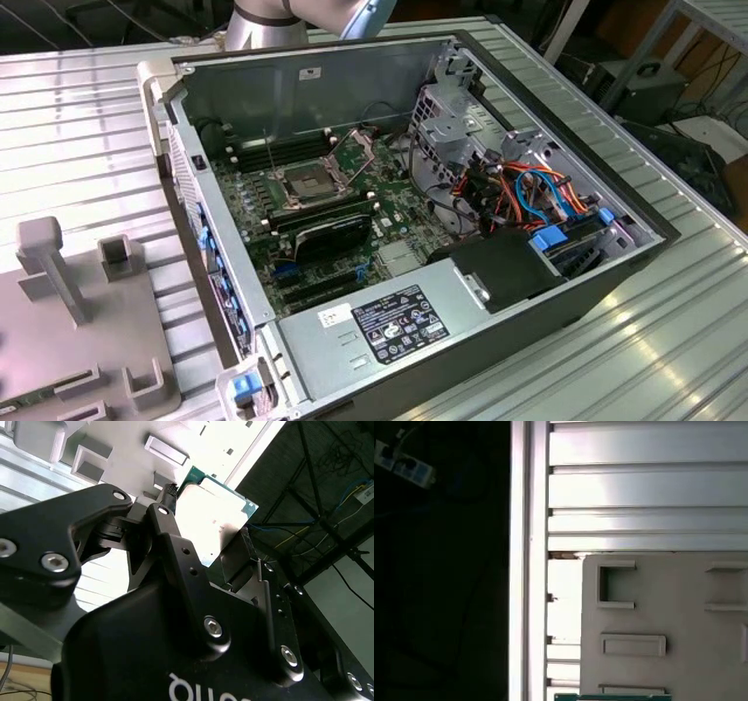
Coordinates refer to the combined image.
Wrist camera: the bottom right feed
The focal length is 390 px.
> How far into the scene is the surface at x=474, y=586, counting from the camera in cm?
About 124 cm from the camera.
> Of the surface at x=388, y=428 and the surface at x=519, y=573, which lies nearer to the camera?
The surface at x=519, y=573 is nearer.
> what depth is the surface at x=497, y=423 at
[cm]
I'd say 126 cm.
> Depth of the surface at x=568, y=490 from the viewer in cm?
About 37 cm.
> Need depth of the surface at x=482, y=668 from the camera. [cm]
Somewhere near 121 cm.
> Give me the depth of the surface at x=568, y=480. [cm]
37 cm from the camera.
